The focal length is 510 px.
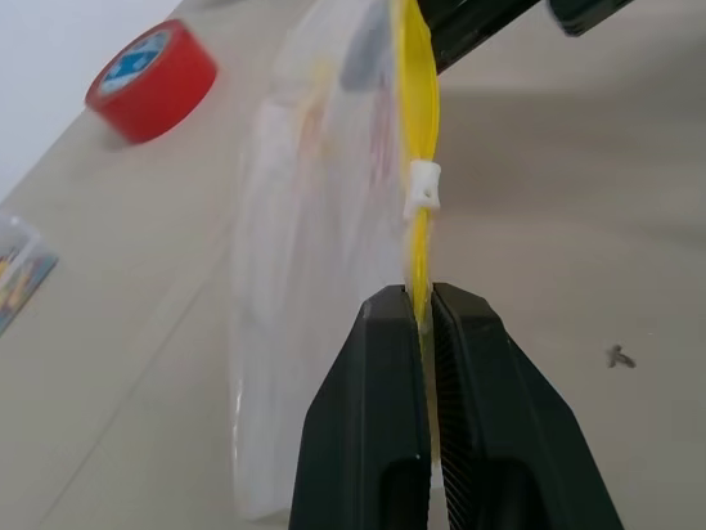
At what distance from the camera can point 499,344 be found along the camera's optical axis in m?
0.071

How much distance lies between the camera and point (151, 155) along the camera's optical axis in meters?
0.417

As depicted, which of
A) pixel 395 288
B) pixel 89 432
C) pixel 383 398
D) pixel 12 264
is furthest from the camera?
pixel 12 264

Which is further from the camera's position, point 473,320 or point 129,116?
point 129,116

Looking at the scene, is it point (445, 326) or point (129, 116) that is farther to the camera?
point (129, 116)

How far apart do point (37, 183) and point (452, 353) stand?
1.832 ft

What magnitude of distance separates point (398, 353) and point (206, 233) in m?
0.249

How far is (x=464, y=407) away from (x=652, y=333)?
0.111 metres

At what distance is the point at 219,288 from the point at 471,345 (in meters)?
0.211

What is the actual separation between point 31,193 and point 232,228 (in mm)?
335

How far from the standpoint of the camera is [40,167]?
21.09 inches

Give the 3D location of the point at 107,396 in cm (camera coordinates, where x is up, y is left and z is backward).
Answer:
(-6.7, 12.4, -26.1)

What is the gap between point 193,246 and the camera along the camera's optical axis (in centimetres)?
30.0

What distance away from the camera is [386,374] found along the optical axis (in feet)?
0.221

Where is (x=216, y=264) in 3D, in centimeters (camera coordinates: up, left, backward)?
(0.0, 7.3, -27.7)

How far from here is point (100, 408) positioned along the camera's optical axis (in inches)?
10.16

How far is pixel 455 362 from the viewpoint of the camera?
7.0 cm

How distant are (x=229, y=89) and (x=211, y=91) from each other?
0.087 ft

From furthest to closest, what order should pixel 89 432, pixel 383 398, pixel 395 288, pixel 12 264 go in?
pixel 12 264 → pixel 89 432 → pixel 395 288 → pixel 383 398

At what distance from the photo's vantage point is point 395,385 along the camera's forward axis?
66mm

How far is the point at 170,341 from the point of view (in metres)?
0.260

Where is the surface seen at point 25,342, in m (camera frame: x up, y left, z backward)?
(-0.052, 0.216, -0.340)

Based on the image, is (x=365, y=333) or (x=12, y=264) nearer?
(x=365, y=333)
